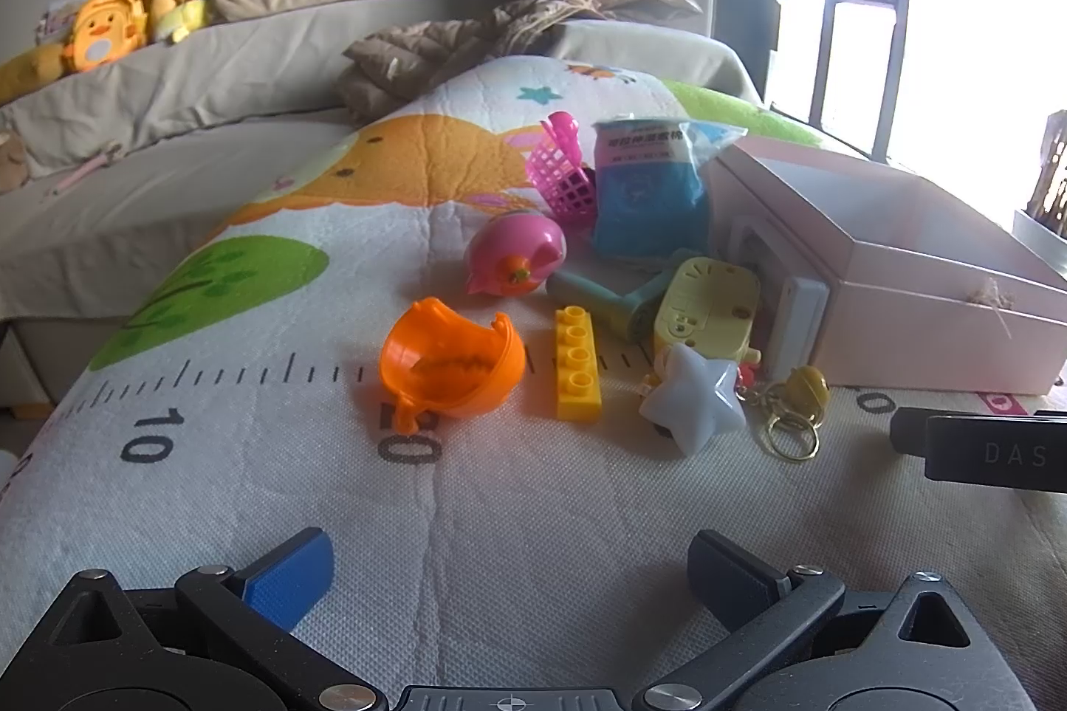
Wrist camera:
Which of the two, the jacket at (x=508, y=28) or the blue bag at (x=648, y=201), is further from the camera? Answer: Looks like the jacket.
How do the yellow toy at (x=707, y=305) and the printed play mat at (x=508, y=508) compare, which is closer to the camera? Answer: The printed play mat sits closer.
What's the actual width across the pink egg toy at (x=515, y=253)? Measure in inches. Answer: My estimate is 1.8 in.
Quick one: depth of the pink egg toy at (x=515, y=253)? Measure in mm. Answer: Close to 239 mm.
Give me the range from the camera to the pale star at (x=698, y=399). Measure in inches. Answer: Maybe 7.0 in.
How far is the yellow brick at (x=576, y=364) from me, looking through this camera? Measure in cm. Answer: Roughly 20.6 cm from the viewpoint.
